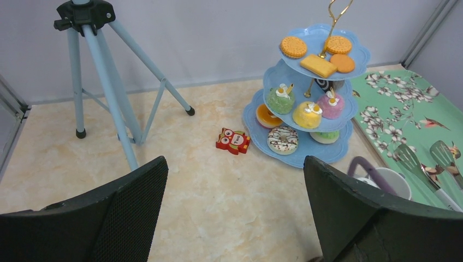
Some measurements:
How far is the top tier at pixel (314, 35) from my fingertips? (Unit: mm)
About 387 mm.
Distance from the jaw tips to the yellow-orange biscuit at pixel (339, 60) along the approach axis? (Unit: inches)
About 10.8 in along the axis.
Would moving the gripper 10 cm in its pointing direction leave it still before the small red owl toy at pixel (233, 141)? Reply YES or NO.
YES
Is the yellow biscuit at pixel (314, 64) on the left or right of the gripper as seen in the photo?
Looks like right.
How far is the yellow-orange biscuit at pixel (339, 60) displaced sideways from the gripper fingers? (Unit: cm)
Close to 18.0 cm to the right.
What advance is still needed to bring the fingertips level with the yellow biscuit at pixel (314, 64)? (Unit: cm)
About 26.0 cm.
